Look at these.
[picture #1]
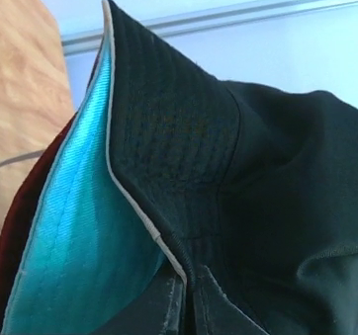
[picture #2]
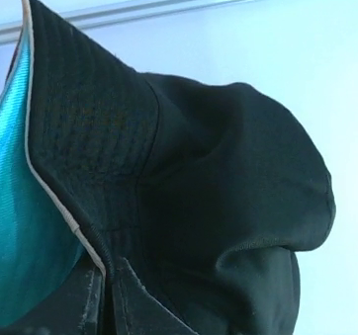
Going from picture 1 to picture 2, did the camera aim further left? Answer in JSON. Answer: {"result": "no"}
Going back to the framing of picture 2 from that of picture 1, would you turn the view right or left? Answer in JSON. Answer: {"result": "right"}
